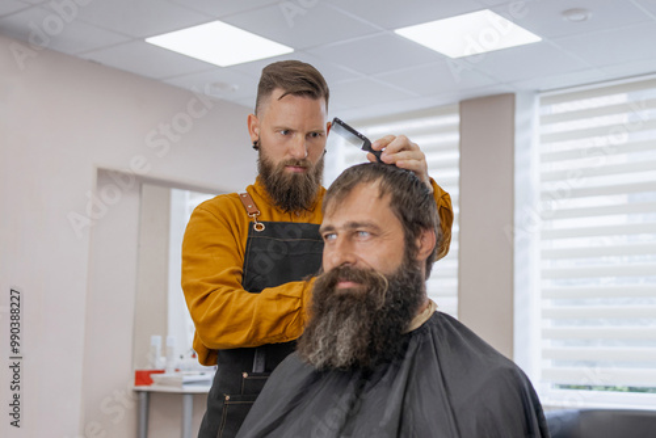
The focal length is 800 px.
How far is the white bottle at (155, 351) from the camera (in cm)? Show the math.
Opposite edges: (156, 334), (154, 369)
Physical size ≈ 23.9 cm
Size in the image = sqrt((156 - 154)^2 + (369 - 334)^2) = 35 px
Depth = focal length * physical size / size in the image = 800 * 23.9 / 35 = 546.3 cm
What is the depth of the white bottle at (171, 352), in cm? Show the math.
Opposite edges: (171, 336), (171, 372)
Physical size ≈ 25.5 cm
Size in the image = 372 - 336 = 36 px
Depth = focal length * physical size / size in the image = 800 * 25.5 / 36 = 566.7 cm
